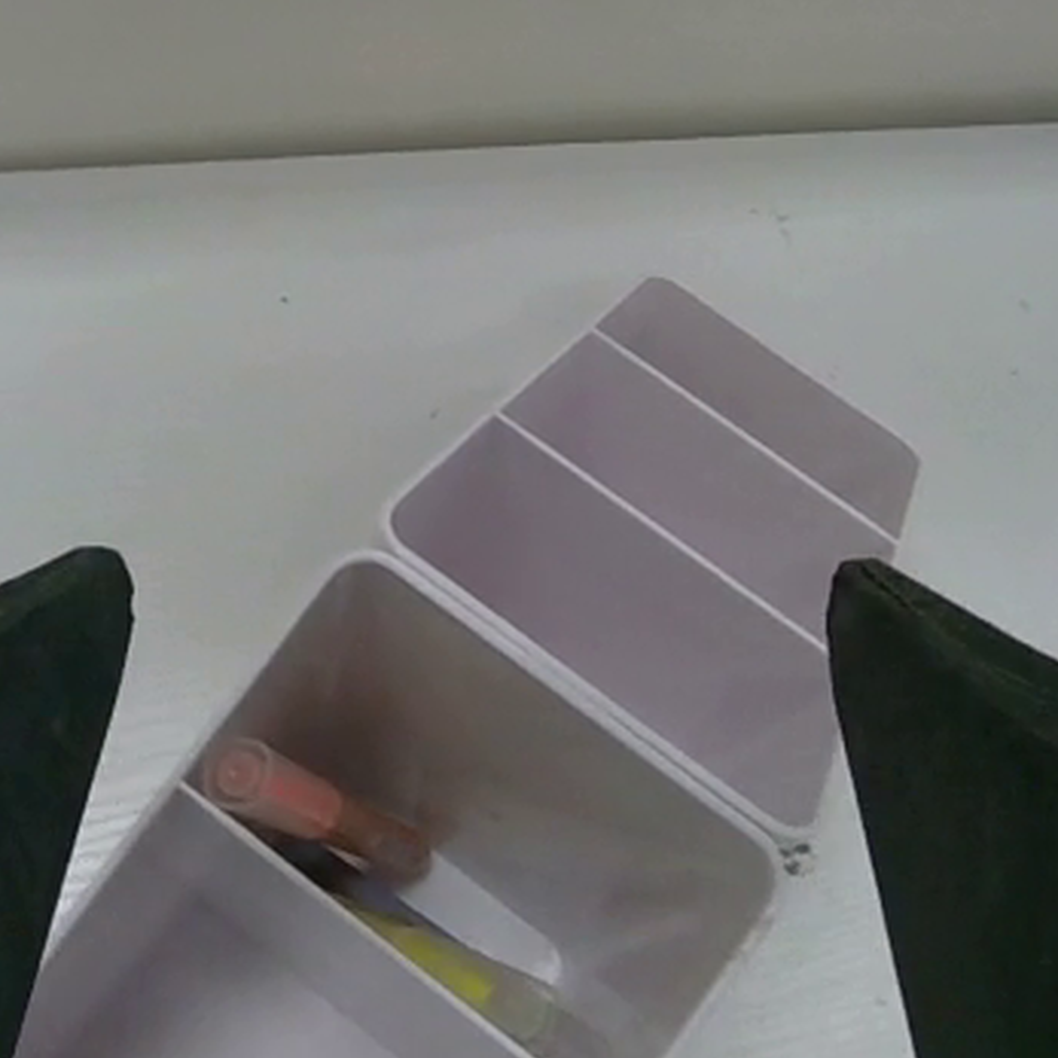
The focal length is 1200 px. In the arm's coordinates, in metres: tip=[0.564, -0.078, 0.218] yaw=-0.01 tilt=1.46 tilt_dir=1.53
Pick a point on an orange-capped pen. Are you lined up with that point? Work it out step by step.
Orange-capped pen: at (315, 806)
Where the gripper would land, going straight down: (359, 828)
Error right in the picture ≈ -0.011 m
Error up in the picture ≈ -0.001 m
Picture right, in the arm's axes = (cos(yaw), sin(yaw)) = (cos(-0.01), sin(-0.01)) = (1.000, -0.010)
Picture up, in the arm's axes = (-sin(yaw), cos(yaw)) = (0.010, 1.000)
Move = error right * picture right + error up * picture up = -0.011 * (1.000, -0.010) + (-0.001) * (0.010, 1.000) = (-0.011, -0.001) m
Target = tip + move = (0.564, -0.078) + (-0.011, -0.001) = (0.553, -0.079) m
Length of the move = sqrt((-0.011)^2 + (-0.001)^2) = 0.011 m
Lined up (within 0.02 m)? 0.011 < 0.02, so yes
